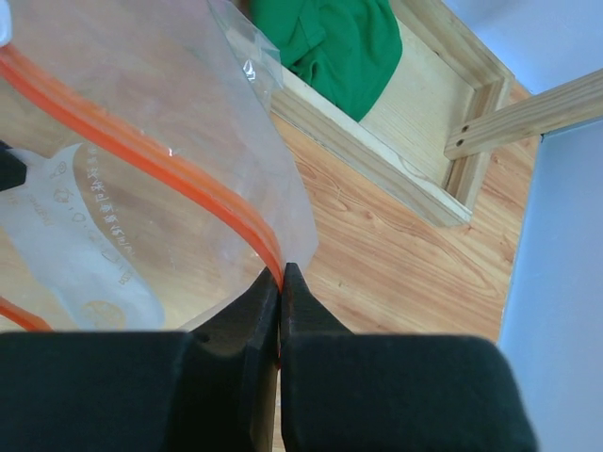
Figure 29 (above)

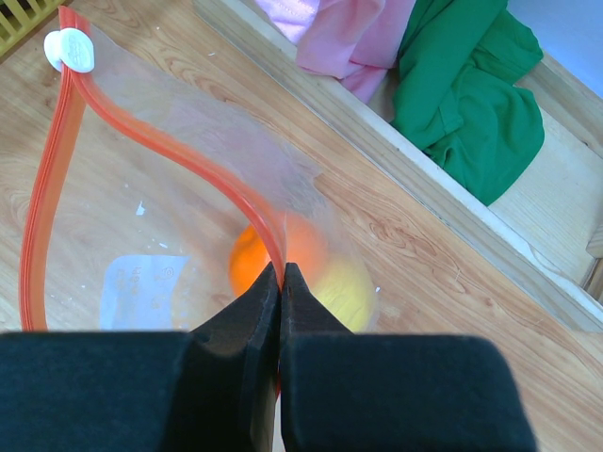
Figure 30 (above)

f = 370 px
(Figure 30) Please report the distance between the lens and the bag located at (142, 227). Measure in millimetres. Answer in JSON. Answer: {"value_mm": 354}
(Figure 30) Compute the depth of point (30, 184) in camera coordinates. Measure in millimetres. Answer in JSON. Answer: {"value_mm": 343}
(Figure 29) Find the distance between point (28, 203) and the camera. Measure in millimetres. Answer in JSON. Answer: {"value_mm": 287}
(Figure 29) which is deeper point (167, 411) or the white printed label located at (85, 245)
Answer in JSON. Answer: {"value": "white printed label located at (85, 245)"}
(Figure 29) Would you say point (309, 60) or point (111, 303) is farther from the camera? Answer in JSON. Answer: {"value": "point (309, 60)"}
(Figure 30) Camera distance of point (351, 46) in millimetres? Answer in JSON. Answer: {"value_mm": 312}
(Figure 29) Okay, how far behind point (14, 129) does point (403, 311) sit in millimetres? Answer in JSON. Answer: {"value_mm": 150}
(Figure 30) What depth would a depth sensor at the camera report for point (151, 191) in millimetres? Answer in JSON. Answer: {"value_mm": 363}
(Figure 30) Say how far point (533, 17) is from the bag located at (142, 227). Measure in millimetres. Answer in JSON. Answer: {"value_mm": 553}
